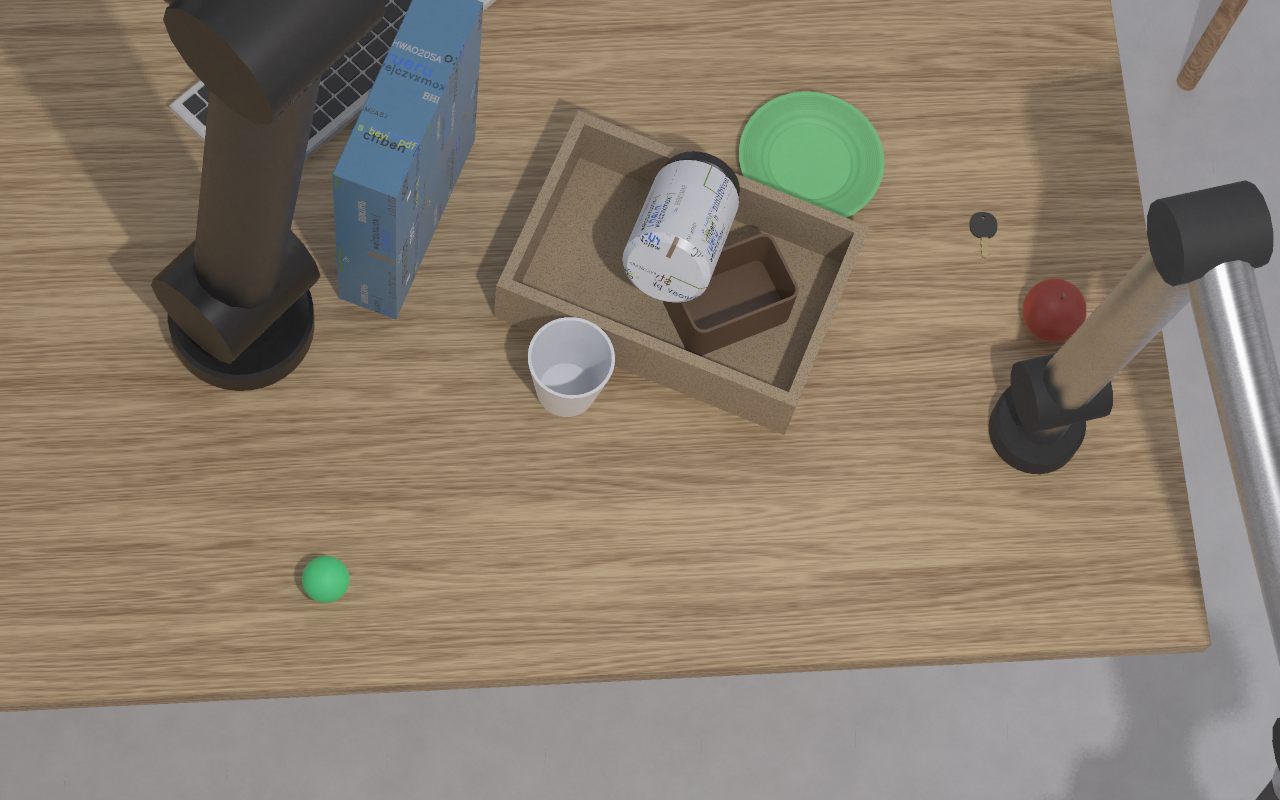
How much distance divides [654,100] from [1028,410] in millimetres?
504

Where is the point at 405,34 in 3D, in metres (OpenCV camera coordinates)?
(-0.206, -0.320, 2.272)

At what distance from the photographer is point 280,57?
173.8cm

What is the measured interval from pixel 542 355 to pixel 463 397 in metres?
0.087

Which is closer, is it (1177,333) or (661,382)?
(661,382)

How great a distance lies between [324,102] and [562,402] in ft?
1.314

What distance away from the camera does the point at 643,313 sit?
2.489m

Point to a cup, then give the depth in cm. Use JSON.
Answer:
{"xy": [570, 364], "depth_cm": 246.3}

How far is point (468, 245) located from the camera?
2.502 m

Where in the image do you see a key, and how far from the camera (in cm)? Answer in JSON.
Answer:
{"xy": [983, 229], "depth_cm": 255.3}

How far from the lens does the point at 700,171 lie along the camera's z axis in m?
2.414

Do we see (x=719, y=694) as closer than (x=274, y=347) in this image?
No

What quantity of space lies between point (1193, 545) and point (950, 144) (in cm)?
46.7

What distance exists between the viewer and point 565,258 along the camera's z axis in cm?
250.3

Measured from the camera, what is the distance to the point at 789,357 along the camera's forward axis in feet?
8.157

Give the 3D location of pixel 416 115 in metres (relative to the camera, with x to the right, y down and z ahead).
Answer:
(-0.194, -0.246, 2.244)

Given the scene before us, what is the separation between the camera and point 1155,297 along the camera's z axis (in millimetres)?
2052

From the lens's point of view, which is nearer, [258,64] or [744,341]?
[258,64]

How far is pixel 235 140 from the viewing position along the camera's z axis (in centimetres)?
192.0
